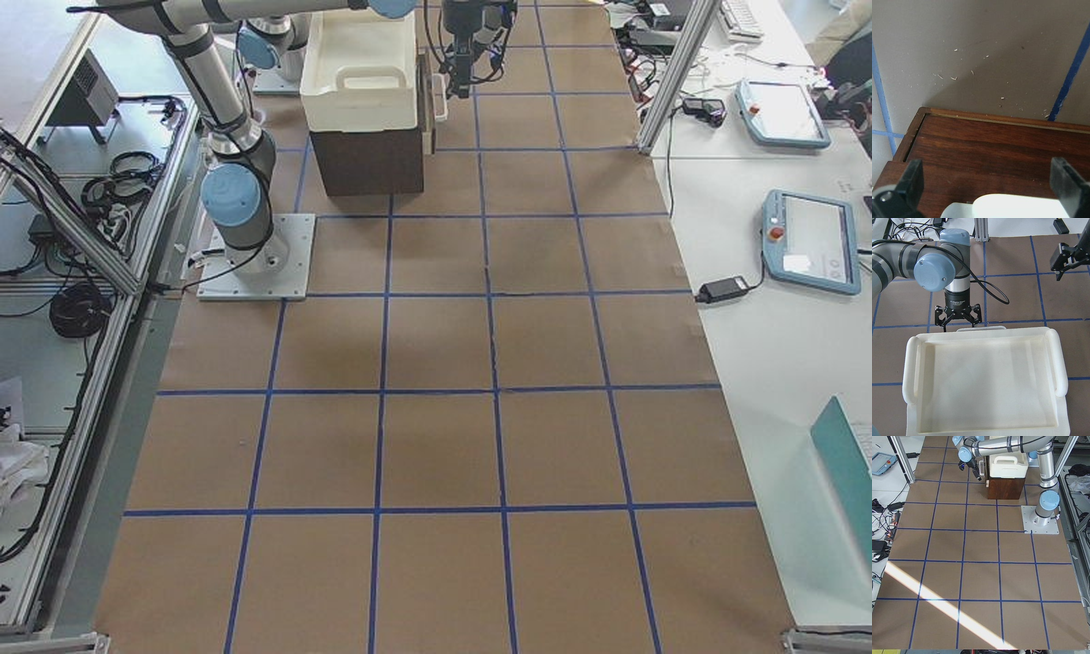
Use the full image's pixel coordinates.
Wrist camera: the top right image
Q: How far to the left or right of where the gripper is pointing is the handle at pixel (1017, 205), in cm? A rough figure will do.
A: 3 centimetres right
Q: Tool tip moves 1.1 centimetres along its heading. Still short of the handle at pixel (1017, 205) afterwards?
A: Yes
